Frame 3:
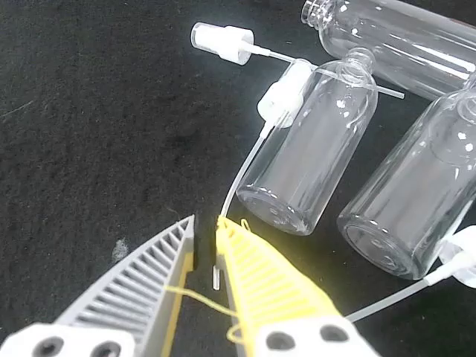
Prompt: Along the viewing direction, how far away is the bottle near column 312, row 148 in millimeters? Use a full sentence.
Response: From the viewpoint of this photo, the bottle near column 312, row 148 is 172 mm away.

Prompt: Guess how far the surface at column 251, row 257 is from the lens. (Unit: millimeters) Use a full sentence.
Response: In camera coordinates, the surface at column 251, row 257 has a depth of 112 mm.

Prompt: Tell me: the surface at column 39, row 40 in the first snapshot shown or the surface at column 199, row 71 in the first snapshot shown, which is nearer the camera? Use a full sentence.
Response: Weighing the surface at column 39, row 40 in the first snapshot shown against the surface at column 199, row 71 in the first snapshot shown for camera distance, the nearer is the surface at column 199, row 71 in the first snapshot shown.

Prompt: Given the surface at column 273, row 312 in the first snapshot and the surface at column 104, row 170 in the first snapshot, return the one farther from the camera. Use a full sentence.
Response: Looking at the surface at column 273, row 312 in the first snapshot and the surface at column 104, row 170 in the first snapshot, the one further back is the surface at column 104, row 170 in the first snapshot.

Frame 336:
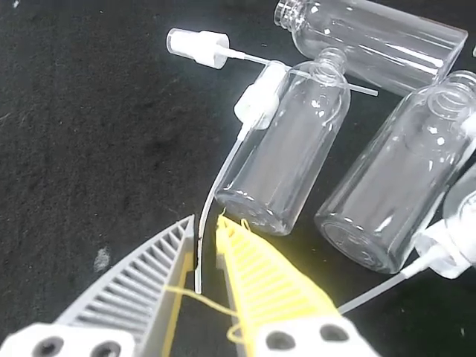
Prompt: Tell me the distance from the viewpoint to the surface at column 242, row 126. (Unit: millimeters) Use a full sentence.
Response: In this image, the depth of the surface at column 242, row 126 is roughly 214 mm.

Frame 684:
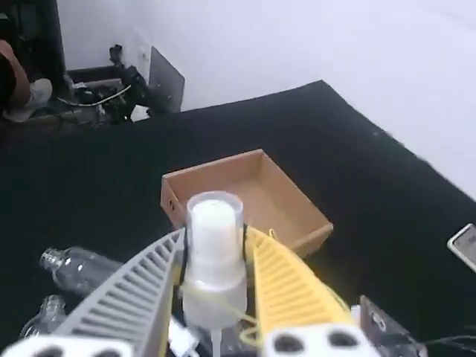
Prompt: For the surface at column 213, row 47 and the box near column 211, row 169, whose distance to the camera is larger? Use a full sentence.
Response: Comparing how far the surface at column 213, row 47 and the box near column 211, row 169 are from the camera, the farther is the surface at column 213, row 47.

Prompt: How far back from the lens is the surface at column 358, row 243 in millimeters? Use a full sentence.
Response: The distance between the lens and the surface at column 358, row 243 is 474 mm.

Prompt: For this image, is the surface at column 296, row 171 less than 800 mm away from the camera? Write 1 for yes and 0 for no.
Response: 1

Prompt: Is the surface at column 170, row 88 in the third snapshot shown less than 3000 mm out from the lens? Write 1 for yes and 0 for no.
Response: 1

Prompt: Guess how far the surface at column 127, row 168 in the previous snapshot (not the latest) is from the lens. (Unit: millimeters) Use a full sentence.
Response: In camera coordinates, the surface at column 127, row 168 in the previous snapshot (not the latest) has a depth of 220 mm.

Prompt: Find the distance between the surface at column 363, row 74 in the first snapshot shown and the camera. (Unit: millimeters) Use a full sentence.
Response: The camera sees the surface at column 363, row 74 in the first snapshot shown at a depth of 185 mm.

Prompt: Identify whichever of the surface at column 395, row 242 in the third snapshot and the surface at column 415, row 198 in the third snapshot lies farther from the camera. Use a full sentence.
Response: As for the surface at column 395, row 242 in the third snapshot and the surface at column 415, row 198 in the third snapshot, the farther away is the surface at column 415, row 198 in the third snapshot.

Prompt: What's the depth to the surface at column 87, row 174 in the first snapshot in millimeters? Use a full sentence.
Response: From where the picture was taken, the surface at column 87, row 174 in the first snapshot is about 225 mm away.

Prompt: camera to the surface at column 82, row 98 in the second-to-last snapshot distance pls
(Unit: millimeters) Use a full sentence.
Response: The z-distance from the camera to the surface at column 82, row 98 in the second-to-last snapshot is 259 mm.

